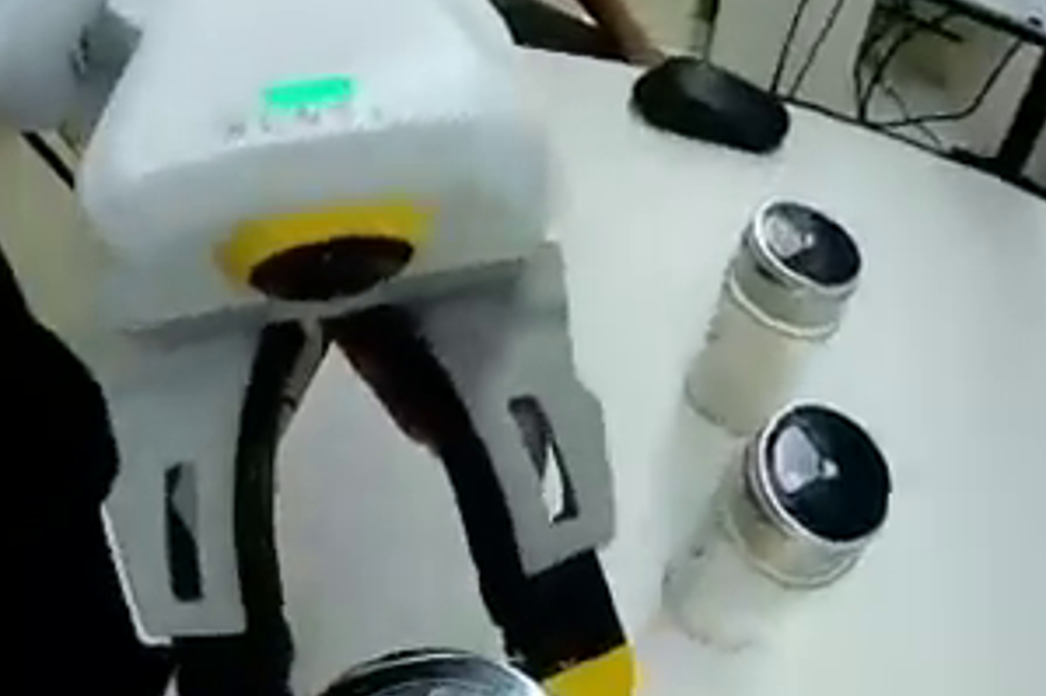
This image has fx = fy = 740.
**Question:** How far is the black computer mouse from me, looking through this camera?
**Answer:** About 0.390 m.

